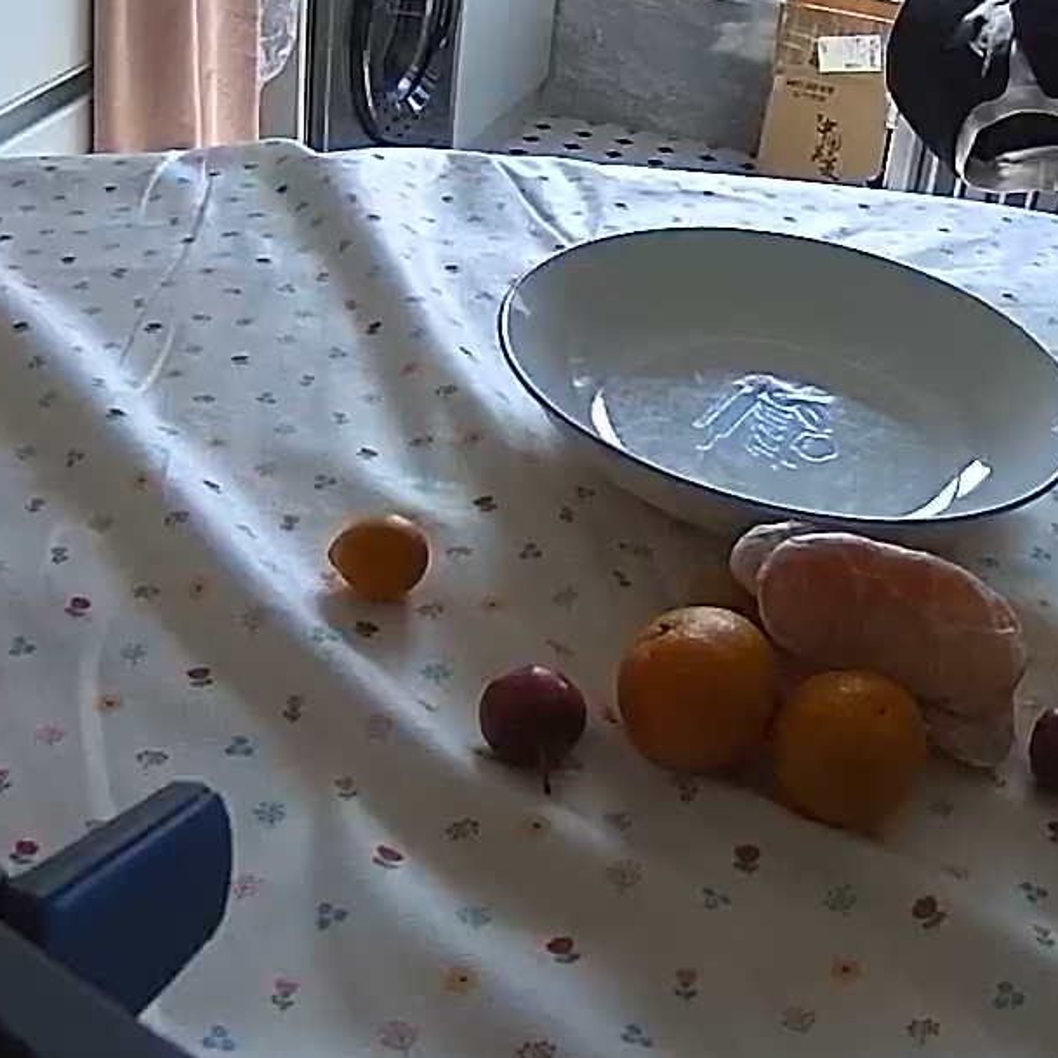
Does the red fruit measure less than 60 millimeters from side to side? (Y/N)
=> Y
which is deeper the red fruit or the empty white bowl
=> Looks like the empty white bowl.
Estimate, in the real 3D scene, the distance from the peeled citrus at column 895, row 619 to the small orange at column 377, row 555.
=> Roughly 145 millimeters.
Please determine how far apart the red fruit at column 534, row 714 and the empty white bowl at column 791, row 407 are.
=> It comes to 206 millimeters.
